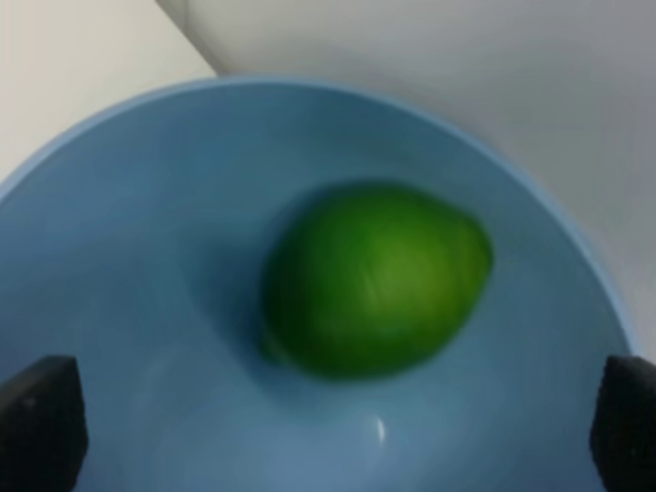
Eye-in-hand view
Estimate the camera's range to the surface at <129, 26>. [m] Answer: Depth: 0.306 m.
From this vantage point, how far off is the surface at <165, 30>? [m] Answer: Looks like 0.310 m.
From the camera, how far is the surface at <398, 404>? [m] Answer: Roughly 0.248 m.
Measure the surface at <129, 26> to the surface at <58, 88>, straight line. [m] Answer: roughly 0.051 m
